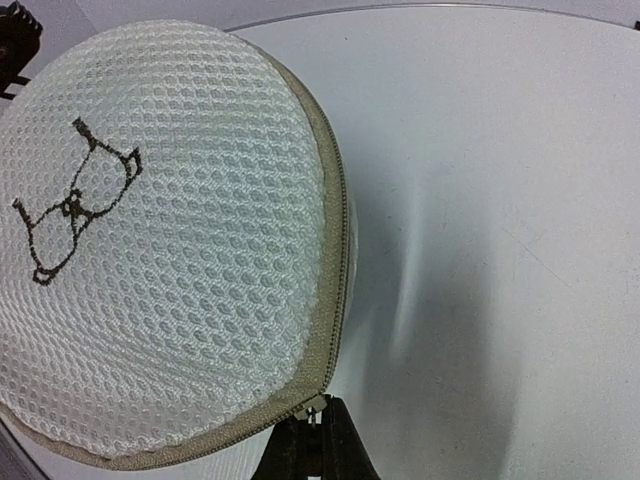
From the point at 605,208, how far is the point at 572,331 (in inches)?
4.18

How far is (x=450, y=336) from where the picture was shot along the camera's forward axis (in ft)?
0.643

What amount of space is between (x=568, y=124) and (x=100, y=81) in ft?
1.158

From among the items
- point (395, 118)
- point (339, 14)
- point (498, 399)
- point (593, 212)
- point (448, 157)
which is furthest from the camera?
point (339, 14)

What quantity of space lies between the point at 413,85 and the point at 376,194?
0.146m

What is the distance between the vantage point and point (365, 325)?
0.216 meters

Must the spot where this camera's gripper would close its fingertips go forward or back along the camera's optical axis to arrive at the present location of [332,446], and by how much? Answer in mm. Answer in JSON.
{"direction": "back", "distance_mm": 26}

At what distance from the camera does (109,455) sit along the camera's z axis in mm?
84

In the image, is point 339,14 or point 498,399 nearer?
point 498,399

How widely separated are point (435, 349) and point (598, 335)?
0.113m

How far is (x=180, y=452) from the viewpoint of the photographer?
0.273 ft

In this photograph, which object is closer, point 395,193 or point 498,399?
point 498,399

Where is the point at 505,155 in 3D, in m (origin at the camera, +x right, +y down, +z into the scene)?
(0.159, -0.071, 0.247)

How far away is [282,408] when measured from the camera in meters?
0.080

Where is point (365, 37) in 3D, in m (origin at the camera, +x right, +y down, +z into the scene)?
(0.069, -0.267, 0.394)

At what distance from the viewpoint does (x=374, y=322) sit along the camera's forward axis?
0.215 m

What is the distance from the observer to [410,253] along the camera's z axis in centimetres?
23.2

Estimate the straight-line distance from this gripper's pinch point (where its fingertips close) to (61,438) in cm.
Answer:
9.6

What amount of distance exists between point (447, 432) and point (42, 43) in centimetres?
95.8

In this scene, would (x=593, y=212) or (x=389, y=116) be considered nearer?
(x=593, y=212)

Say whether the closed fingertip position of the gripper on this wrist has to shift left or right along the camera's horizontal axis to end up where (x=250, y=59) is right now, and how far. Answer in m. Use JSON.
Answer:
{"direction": "left", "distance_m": 0.025}

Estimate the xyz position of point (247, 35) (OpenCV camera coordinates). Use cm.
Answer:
(-11.0, -34.4, 49.8)

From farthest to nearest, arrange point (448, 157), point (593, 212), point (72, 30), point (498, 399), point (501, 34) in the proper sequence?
point (72, 30), point (501, 34), point (448, 157), point (593, 212), point (498, 399)

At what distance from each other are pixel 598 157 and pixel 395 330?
23.2 cm

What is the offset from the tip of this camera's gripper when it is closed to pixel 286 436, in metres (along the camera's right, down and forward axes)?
(-0.007, -0.005, -0.022)

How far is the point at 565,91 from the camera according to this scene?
0.262 meters

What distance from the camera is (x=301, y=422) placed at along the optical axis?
78 mm
